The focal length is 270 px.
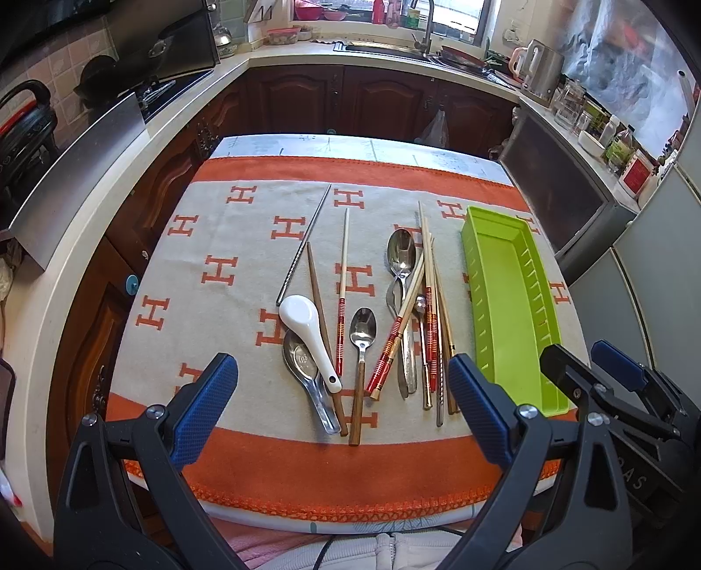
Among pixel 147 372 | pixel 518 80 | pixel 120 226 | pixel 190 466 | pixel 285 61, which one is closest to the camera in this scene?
pixel 190 466

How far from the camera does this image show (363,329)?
29.5cm

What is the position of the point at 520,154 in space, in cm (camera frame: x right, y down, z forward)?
(71.9, -49.2, 84.0)

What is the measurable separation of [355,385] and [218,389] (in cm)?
19.2

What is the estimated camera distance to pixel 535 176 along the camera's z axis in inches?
30.45

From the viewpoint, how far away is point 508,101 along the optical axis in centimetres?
78.8

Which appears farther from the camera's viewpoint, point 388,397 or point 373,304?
point 373,304

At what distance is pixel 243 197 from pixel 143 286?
0.689 ft

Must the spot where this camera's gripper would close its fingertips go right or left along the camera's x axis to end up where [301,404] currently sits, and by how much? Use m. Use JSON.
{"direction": "left", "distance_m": 0.042}

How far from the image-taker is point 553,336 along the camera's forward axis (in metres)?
0.26

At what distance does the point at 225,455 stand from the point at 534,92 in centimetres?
148.7

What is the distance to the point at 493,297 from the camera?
33.2 cm

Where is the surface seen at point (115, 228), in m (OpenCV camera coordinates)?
(-0.370, -0.076, 0.315)

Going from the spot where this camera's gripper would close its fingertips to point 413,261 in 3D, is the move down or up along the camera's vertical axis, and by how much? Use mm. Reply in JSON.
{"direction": "up", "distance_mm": 53}

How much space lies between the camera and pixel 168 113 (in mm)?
415

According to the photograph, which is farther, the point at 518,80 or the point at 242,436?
the point at 518,80

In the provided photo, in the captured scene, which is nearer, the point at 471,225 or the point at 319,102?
the point at 471,225

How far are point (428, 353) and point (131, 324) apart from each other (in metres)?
0.38

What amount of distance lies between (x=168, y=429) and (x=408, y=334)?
10.51 inches

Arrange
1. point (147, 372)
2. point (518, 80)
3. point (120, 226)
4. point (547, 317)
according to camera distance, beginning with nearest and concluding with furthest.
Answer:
point (147, 372), point (547, 317), point (120, 226), point (518, 80)

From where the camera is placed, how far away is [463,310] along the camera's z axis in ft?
1.05

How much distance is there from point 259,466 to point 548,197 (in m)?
1.05

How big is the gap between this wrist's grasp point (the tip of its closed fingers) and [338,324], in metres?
0.17

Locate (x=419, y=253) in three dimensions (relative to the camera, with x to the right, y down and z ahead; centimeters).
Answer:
(10.6, -3.1, 36.3)

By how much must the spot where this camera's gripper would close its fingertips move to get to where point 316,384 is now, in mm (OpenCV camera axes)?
(-27, 76, 127)

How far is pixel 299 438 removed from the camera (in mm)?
229

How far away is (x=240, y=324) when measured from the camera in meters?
0.29
